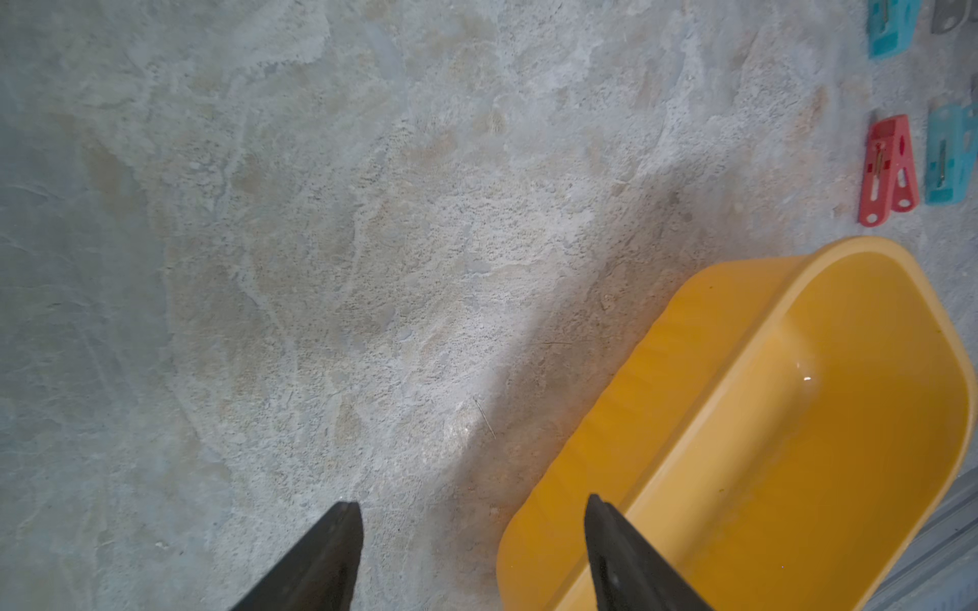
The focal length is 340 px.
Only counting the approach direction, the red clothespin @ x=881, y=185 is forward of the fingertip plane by 6 inches.
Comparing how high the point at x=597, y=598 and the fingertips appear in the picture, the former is lower.
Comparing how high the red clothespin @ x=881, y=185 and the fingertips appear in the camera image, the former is higher.
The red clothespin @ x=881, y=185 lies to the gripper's right.
